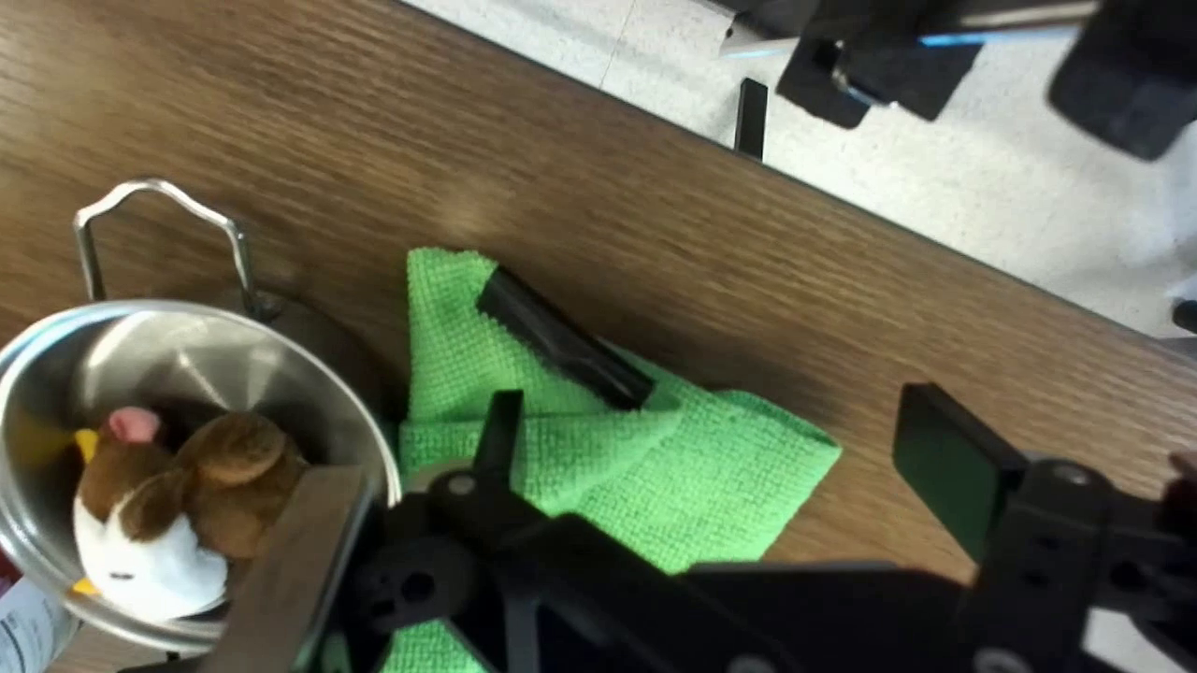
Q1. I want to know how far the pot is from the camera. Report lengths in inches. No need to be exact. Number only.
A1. 7

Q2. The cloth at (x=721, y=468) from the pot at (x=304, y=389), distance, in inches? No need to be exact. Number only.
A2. 5

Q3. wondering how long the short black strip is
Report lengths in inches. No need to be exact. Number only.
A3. 2

